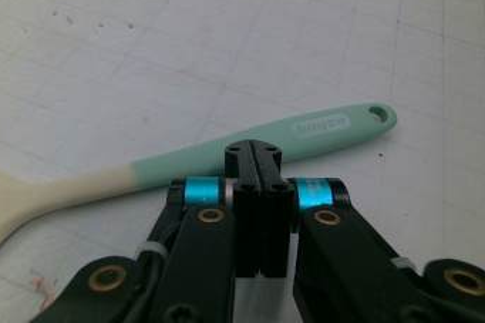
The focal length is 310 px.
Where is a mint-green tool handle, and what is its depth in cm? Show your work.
Pixel: (313, 134)
Opposite edges: (137, 178), (395, 113)
Apparent span = √((395 - 137)² + (178 - 113)²) = 266 px
Physical span ≈ 10.5 cm
Distance = focal length · physical span / apparent span = 310 · 10.5 / 266 = 12.2 cm
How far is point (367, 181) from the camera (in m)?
0.118
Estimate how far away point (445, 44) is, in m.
0.160
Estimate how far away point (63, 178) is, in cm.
11.0
